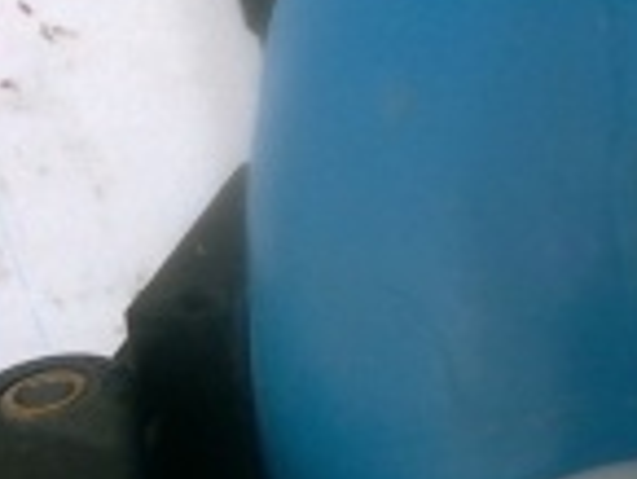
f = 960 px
- point (72, 63) depth value (centimetres): 29.8
- estimated 3D distance, point (107, 230) to point (314, 147) (centimetres): 25.4
- range point (340, 10) to point (388, 274) (centimetres): 2.2
- point (582, 410) distance from lens (centimetres): 6.3
- point (388, 274) vs point (50, 213) closest: point (388, 274)
